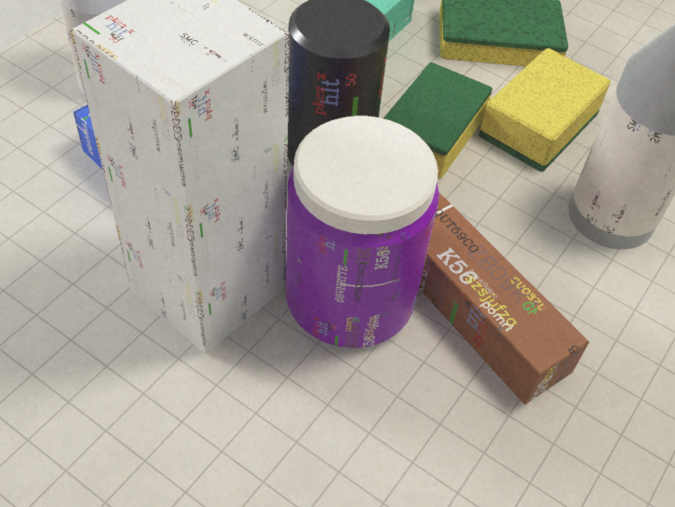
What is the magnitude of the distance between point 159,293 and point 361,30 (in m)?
0.209

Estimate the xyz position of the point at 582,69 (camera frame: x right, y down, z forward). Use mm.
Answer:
(194, -146, 659)

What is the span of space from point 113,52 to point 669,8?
59.4 cm

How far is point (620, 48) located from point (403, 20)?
19.5 cm

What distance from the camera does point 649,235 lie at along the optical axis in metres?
0.591

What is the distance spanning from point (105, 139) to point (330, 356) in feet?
0.634

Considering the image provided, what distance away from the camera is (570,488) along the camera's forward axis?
0.479 m

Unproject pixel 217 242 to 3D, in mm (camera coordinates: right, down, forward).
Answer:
(-65, -6, 453)

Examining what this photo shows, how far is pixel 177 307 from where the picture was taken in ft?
1.654

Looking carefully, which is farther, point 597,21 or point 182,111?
point 597,21

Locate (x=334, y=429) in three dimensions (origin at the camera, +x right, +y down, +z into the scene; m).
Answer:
(-0.002, 0.104, 0.494)

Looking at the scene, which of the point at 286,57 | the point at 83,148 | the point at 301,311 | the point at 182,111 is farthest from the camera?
the point at 83,148

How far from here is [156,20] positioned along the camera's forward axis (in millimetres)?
392

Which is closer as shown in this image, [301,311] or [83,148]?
[301,311]

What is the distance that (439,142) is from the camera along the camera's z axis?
605mm

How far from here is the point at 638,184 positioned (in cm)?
54.2

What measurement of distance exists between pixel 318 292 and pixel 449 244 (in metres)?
0.101

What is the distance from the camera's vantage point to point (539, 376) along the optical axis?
48.2 centimetres

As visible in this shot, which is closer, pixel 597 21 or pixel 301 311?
pixel 301 311

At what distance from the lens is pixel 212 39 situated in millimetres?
386

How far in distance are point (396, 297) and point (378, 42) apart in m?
0.165

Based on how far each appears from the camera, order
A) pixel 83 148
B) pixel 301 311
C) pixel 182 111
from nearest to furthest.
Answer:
1. pixel 182 111
2. pixel 301 311
3. pixel 83 148

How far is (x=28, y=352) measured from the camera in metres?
0.514
